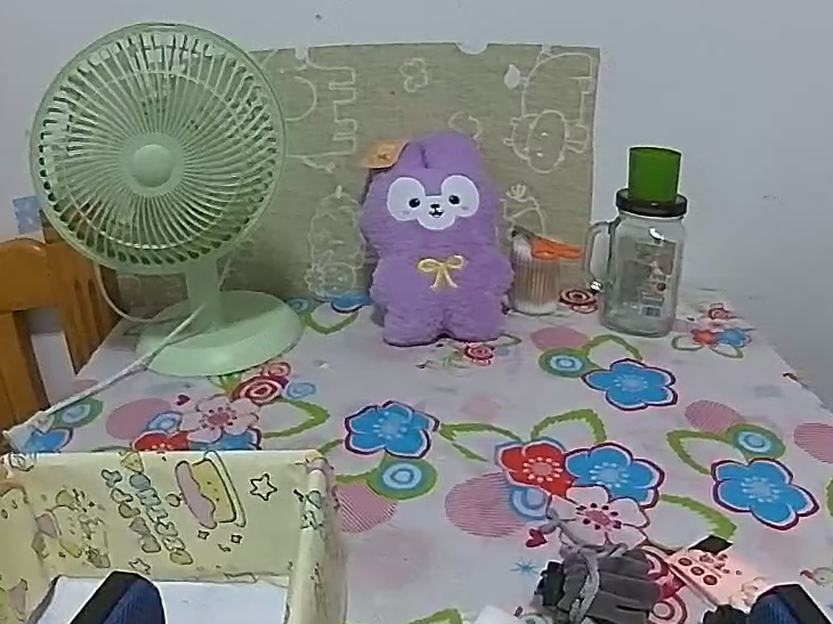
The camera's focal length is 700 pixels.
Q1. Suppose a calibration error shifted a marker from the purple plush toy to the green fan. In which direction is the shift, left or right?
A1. left

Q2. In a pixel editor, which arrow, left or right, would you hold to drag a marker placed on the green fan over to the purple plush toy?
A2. right

